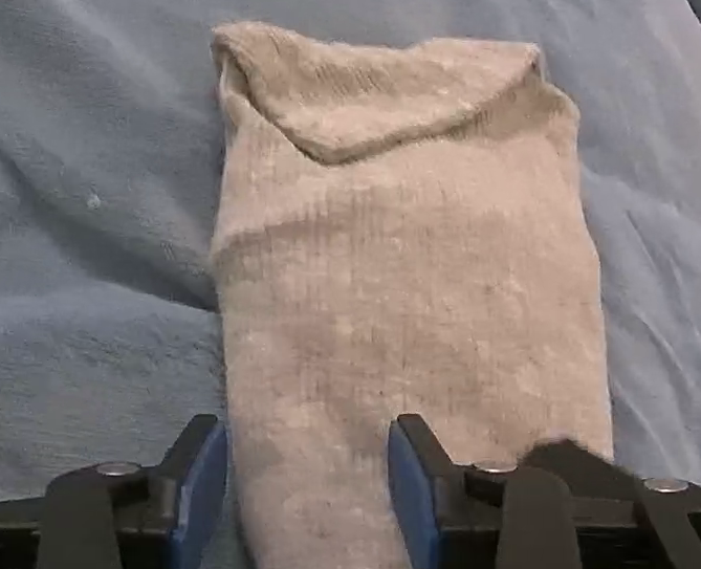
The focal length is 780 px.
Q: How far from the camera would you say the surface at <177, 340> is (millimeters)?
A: 181 millimeters
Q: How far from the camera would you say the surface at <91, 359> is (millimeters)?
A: 165 millimeters
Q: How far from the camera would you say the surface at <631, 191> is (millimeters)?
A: 342 millimeters
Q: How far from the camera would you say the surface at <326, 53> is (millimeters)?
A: 223 millimeters
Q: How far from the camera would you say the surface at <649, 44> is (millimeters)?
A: 440 millimeters
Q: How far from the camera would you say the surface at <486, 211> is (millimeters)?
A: 217 millimeters
